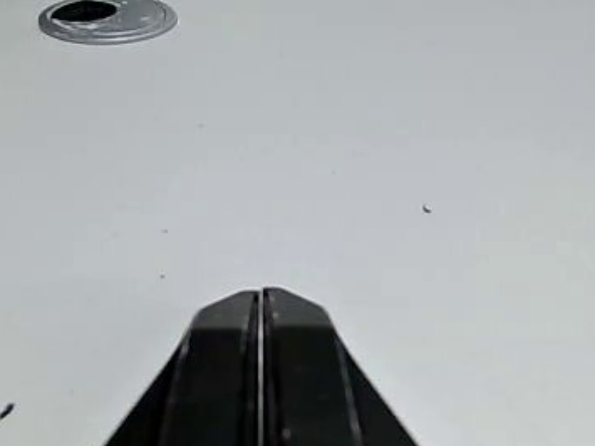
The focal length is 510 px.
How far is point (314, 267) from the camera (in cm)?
13.5
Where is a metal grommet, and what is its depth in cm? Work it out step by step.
Location: (106, 19)
Opposite edges: (39, 19), (176, 19)
Size in pixels = 176 - 39 = 137 px
True size ~ 6.5 cm
Distance from the camera = focal length * true size / size in pixels = 510 * 6.5 / 137 = 24.2 cm
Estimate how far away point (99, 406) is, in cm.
10.4
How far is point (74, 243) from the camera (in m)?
0.138
